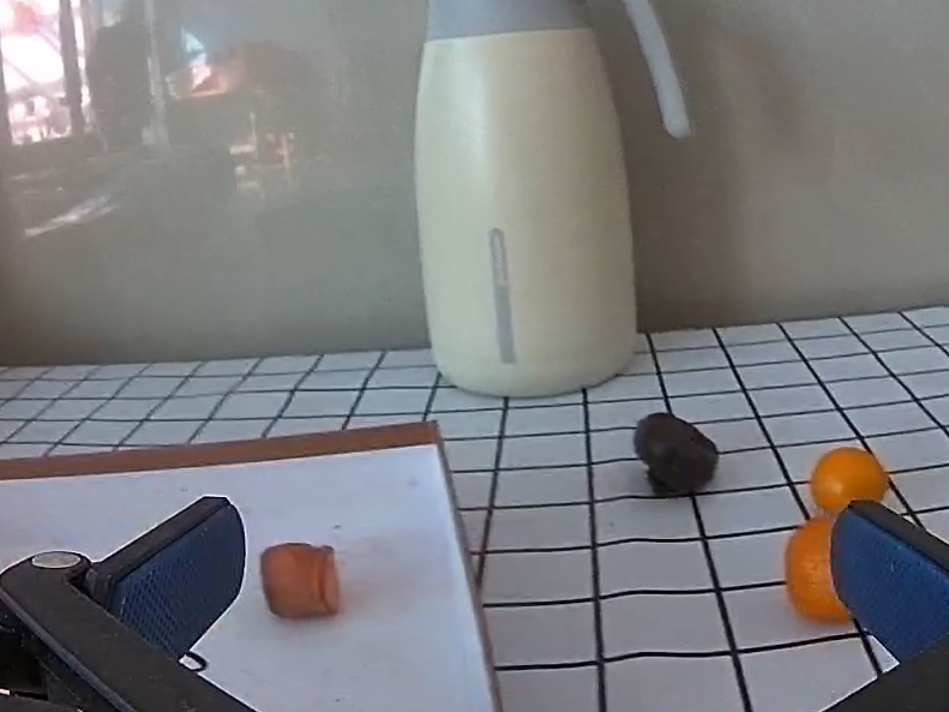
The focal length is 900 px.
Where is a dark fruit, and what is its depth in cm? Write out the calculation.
Position in the image: (677, 455)
Edges: (656, 411), (696, 490)
Span in pixels = sqrt((696 - 656)**2 + (490 - 411)**2) = 89 px
Actual span ~ 4.1 cm
Distance = focal length * actual span / span in pixels = 900 * 4.1 / 89 = 41.5 cm
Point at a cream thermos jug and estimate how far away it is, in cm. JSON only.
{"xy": [517, 130], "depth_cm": 50.8}
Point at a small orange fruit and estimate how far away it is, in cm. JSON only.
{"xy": [804, 563], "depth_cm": 29.6}
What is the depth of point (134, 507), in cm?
38.2
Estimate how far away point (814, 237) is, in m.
0.658
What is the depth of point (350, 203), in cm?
66.5
